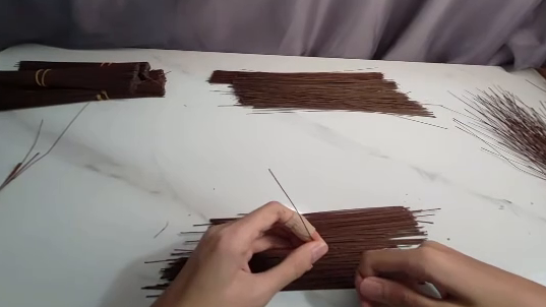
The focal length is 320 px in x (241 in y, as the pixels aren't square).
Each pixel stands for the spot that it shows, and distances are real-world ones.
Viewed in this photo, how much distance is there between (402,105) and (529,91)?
0.798 ft

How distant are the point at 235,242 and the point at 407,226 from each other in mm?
207

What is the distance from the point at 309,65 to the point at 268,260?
0.401m

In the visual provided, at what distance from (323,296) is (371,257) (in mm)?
81

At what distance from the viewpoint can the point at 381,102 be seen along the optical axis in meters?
0.493

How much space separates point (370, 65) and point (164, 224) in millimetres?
460

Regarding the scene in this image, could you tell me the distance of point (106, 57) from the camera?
1.847 ft

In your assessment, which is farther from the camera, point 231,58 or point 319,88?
point 231,58

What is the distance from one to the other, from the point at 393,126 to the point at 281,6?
0.306 meters

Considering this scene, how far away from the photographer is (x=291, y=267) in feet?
0.880

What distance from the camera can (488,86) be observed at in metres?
0.519

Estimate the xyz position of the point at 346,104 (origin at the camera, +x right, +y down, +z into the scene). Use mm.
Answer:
(116, -102, 494)

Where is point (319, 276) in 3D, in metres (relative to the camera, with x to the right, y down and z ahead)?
(0.045, 0.144, 0.362)

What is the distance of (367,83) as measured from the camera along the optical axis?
51.7 cm

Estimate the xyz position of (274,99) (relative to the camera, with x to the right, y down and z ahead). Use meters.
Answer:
(0.002, -0.113, 0.496)

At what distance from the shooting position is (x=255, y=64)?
0.548 metres

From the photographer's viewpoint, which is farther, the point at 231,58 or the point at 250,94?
the point at 231,58

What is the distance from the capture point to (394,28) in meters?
0.515

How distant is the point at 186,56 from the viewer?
1.841 feet

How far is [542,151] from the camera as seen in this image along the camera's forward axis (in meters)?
0.429
